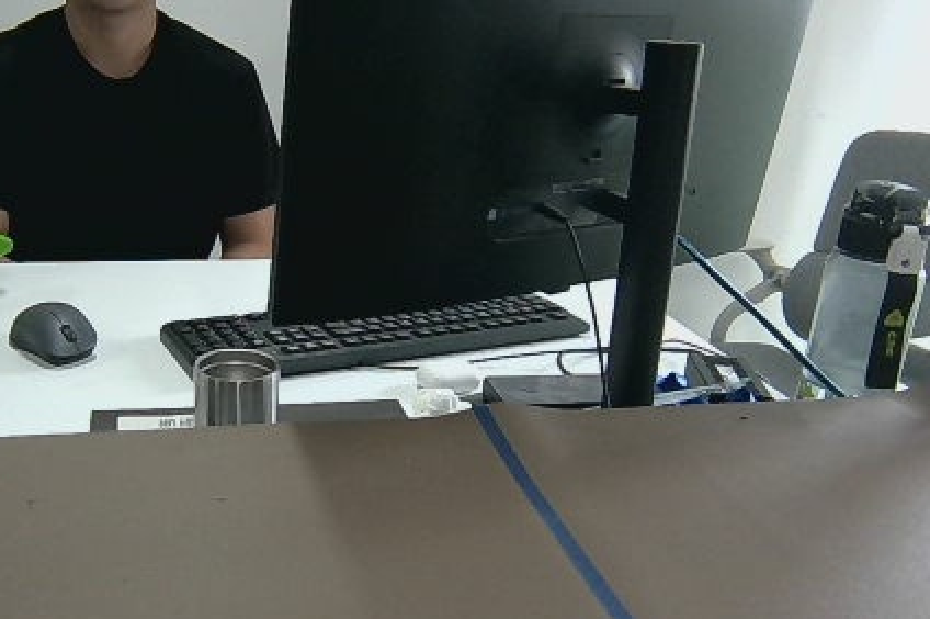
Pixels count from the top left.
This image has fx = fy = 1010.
How much jaw opening does the mouse at 53,332 require? A rough figure will do. Write numbers in words. nine centimetres
Give the 3D distance separating the keyboard at 525,317 and the mouse at 53,332. A rough figure will do. Write numbers in words. fifty centimetres
